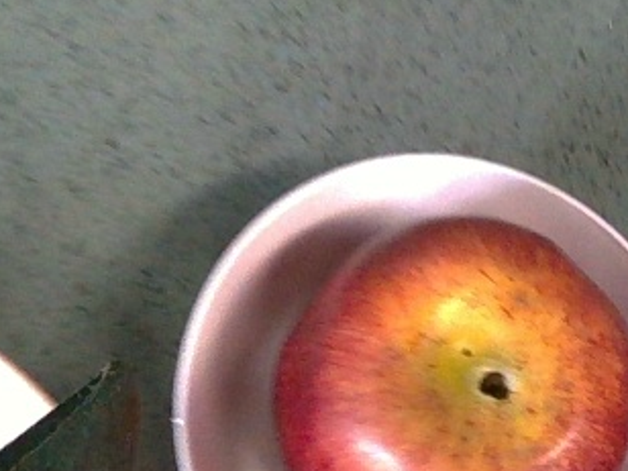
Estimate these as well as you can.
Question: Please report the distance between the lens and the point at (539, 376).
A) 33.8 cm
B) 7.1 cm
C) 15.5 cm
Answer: C)

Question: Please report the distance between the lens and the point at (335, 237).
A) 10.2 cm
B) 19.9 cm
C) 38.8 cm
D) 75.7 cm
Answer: B)

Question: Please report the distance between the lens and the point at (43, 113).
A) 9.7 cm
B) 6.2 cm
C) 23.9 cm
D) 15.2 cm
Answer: C)

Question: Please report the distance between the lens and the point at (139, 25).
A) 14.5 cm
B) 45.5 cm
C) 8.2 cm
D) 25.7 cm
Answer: D)

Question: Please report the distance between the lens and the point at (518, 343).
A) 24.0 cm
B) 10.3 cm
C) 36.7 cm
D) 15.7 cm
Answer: D)

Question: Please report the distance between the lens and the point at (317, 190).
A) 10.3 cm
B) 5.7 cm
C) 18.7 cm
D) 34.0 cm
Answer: C)

